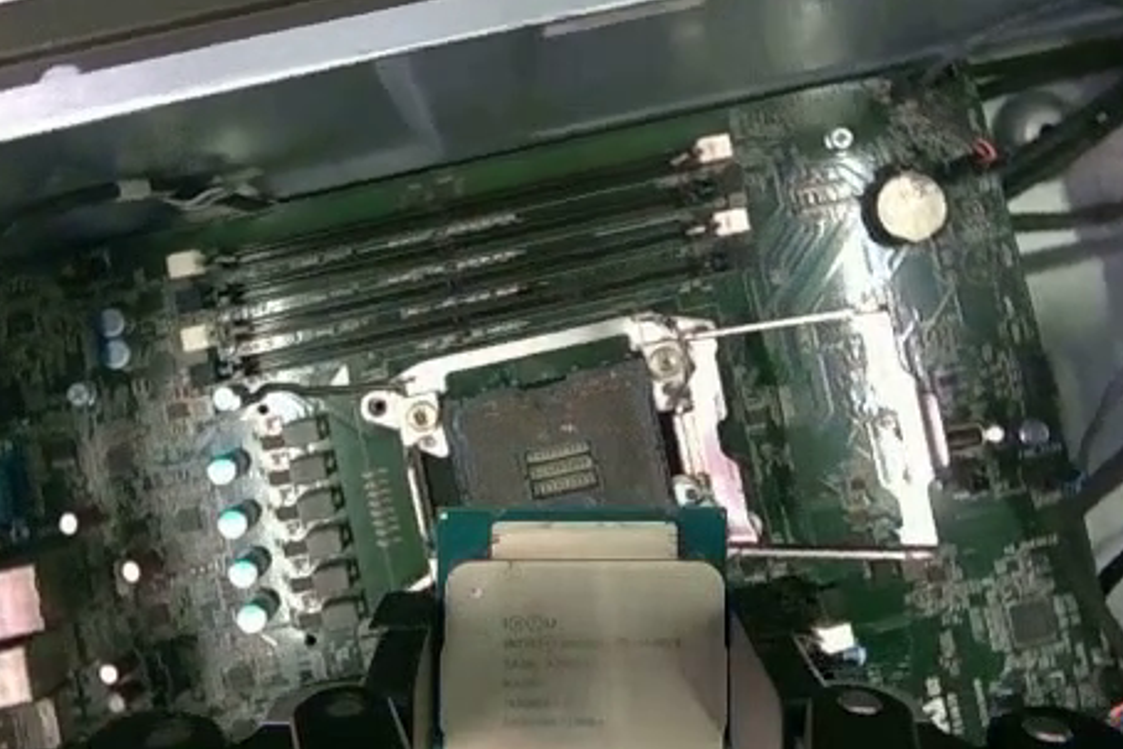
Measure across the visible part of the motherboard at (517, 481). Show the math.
Real size ≈ 28.2 cm
Opposite edges: (37, 569), (1050, 384)
Apparent size = √((1050 - 37)² + (569 - 384)²) = 1030 px
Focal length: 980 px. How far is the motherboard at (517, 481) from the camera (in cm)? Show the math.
Depth = focal length × real size / apparent size = 980 × 28.2 / 1030 = 26.8 cm
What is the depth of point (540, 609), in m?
0.14
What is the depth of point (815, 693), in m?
0.11
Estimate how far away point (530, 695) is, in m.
0.14
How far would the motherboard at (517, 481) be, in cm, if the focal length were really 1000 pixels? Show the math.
Depth = focal length × real size / apparent size = 1000 × 28.2 / 1030 = 27.4 cm
